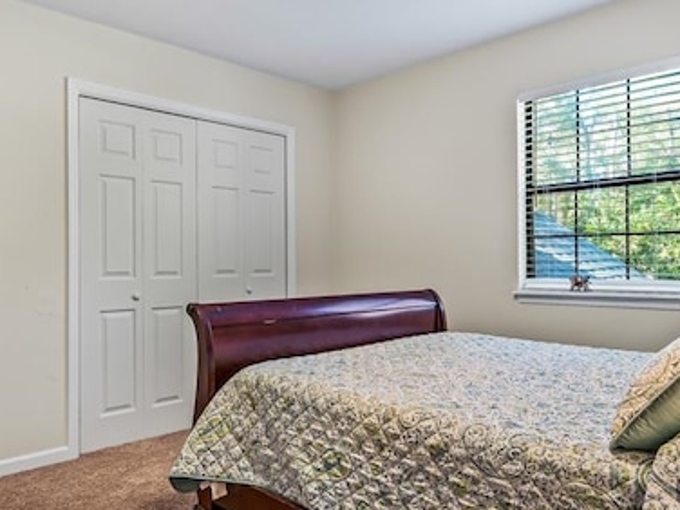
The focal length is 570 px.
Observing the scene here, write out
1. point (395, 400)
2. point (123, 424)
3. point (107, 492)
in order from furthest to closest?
point (123, 424)
point (107, 492)
point (395, 400)

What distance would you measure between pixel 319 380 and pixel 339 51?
8.20 feet

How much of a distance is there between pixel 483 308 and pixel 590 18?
1708 millimetres

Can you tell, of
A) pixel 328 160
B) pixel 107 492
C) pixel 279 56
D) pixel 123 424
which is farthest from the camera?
pixel 328 160

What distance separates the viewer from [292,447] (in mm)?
1745

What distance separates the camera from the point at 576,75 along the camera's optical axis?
3336 mm

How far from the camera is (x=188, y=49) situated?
3.47 metres

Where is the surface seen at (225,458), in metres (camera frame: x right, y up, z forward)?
(-0.40, -0.69, 1.88)

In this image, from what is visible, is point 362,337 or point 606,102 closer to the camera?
point 362,337

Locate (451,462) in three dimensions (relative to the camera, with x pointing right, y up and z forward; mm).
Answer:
(258, -501, 1425)

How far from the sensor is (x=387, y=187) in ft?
13.7

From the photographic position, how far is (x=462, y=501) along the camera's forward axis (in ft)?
4.55

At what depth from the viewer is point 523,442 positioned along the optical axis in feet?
4.45

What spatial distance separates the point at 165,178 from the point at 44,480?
1797 millimetres

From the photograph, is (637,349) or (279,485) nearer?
(279,485)

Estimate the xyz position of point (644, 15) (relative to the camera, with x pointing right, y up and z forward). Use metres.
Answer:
(1.50, 1.21, 3.11)

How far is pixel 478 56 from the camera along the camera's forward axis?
12.1 ft

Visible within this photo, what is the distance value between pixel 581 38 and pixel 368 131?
1.50m

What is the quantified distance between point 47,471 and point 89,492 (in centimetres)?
41

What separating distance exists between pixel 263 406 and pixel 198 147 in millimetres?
2181

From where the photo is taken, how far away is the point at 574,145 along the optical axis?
135 inches

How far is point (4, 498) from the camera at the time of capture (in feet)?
7.51

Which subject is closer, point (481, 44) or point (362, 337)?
point (362, 337)
